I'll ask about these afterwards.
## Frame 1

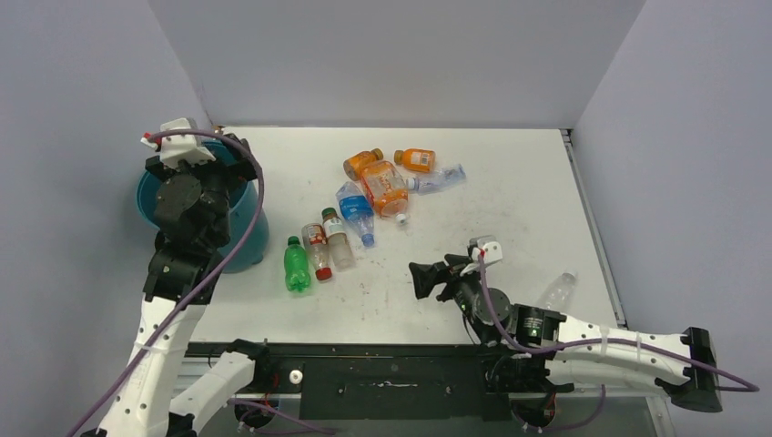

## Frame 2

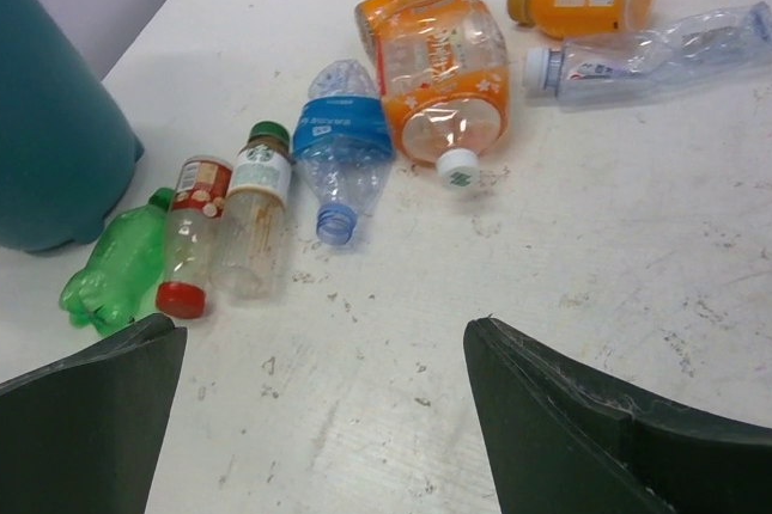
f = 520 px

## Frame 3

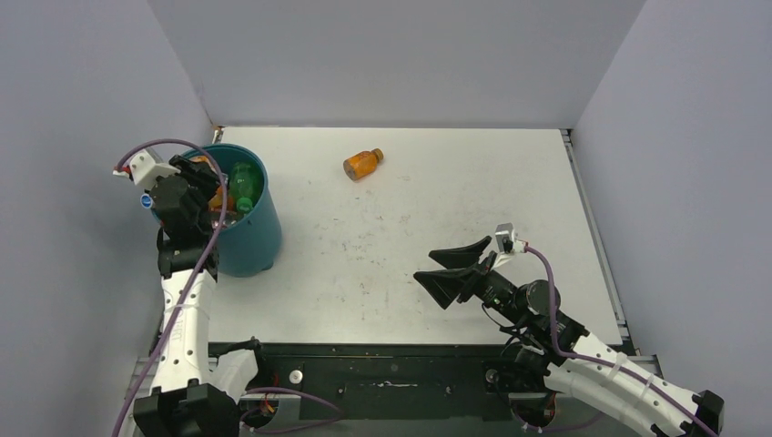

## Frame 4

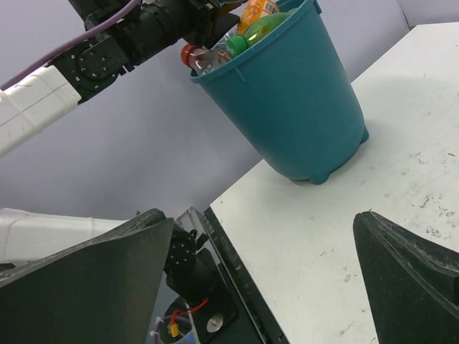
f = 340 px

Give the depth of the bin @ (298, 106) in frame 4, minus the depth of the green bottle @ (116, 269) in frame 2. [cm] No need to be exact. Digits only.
8
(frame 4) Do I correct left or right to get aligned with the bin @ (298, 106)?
right
